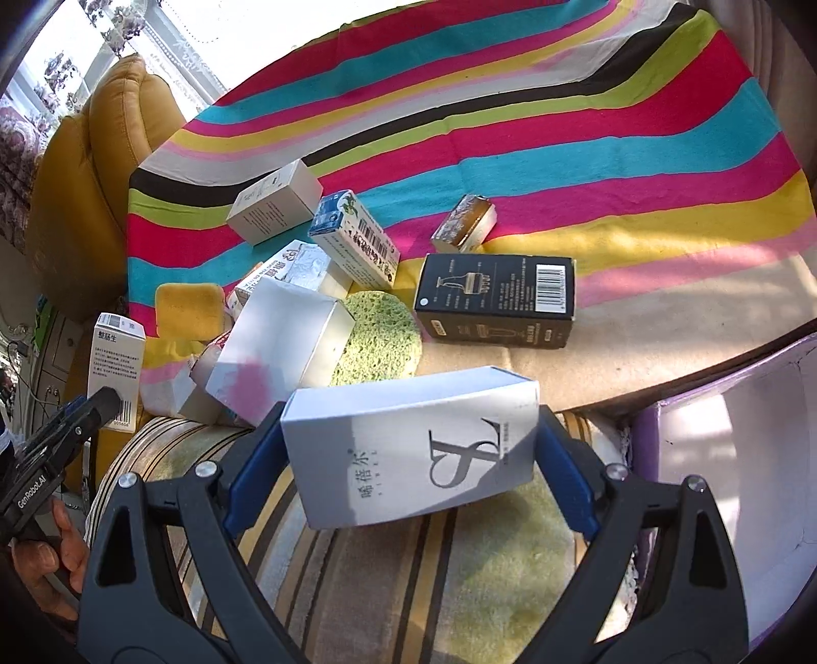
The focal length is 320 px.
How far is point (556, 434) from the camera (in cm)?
8.9
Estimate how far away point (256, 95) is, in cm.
45.4
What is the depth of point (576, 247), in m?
0.193
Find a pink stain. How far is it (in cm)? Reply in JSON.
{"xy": [250, 392], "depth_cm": 16.1}
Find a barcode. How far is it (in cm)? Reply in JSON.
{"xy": [369, 237], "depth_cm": 19.9}
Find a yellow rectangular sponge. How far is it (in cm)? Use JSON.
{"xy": [189, 312], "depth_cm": 21.2}
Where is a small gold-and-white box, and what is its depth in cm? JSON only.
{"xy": [465, 225], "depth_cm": 20.1}
